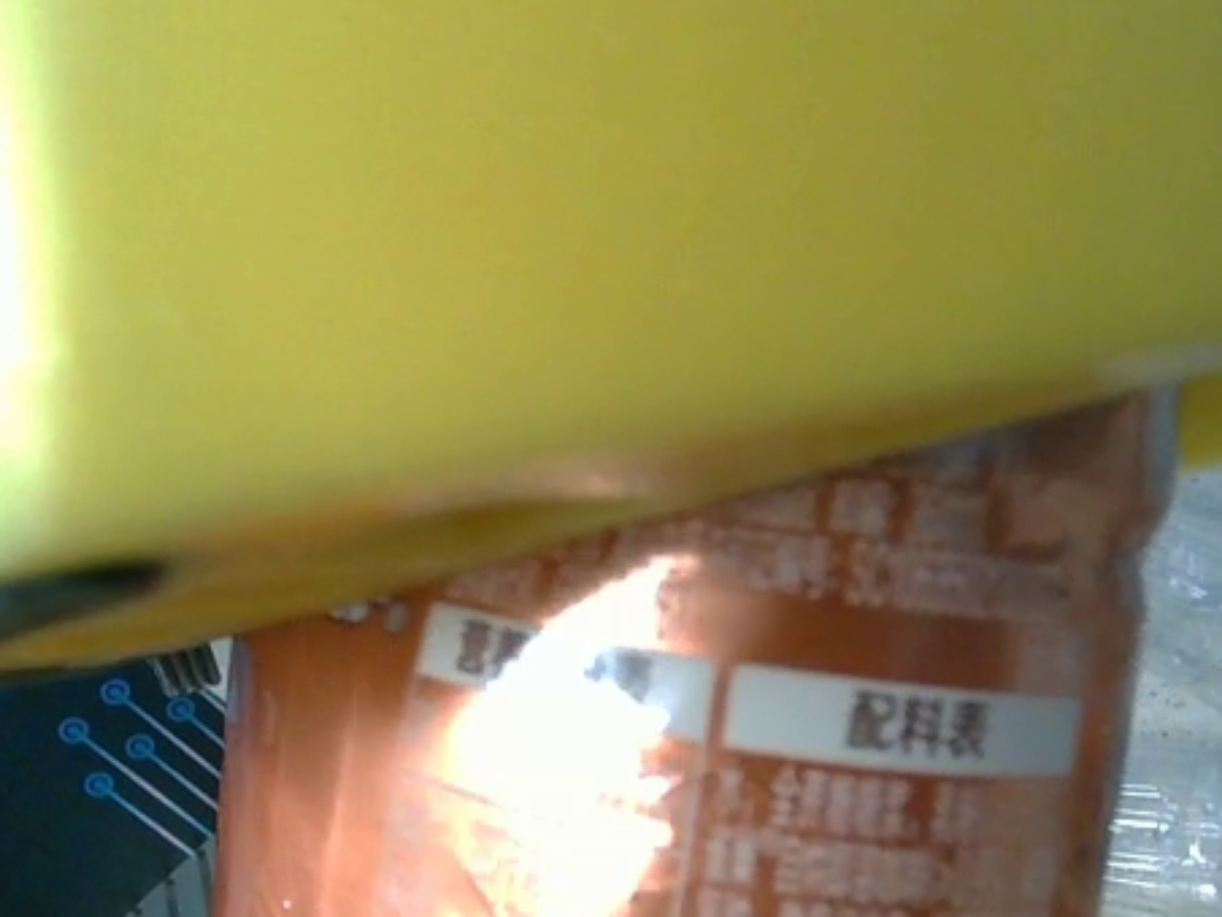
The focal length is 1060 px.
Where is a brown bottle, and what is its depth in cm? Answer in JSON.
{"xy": [661, 853], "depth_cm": 5.1}
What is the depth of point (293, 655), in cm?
6.0
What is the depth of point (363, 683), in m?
0.057
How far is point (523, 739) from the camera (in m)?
0.053
